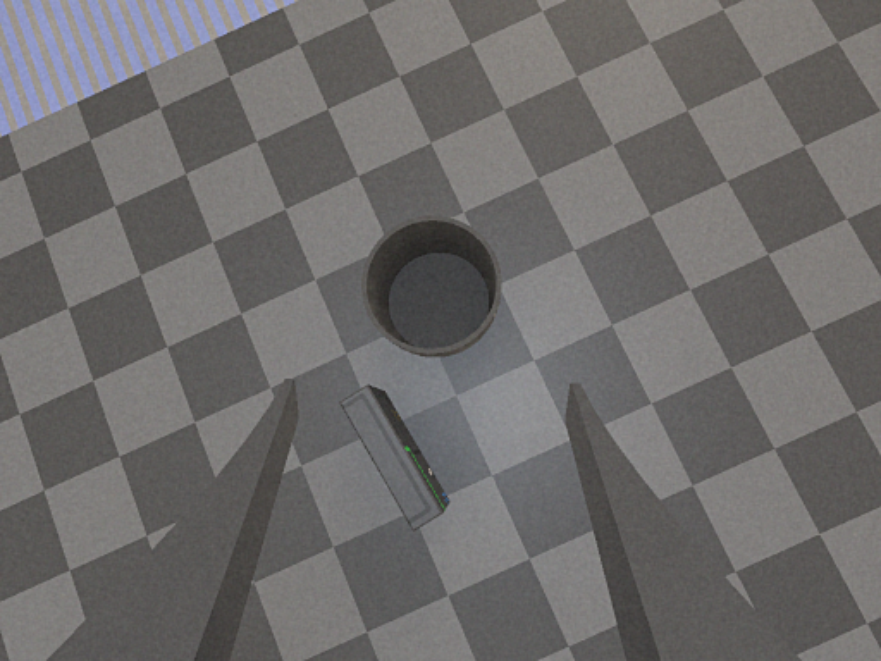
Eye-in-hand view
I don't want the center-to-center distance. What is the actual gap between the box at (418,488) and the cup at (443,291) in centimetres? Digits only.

2.0

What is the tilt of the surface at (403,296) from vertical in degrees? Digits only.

90

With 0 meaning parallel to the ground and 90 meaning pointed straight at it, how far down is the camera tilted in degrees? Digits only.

80

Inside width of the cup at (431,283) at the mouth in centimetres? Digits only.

5.5

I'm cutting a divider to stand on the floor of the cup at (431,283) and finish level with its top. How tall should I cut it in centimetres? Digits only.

3.8

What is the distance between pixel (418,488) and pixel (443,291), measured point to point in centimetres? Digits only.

9.6

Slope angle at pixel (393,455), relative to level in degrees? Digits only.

1

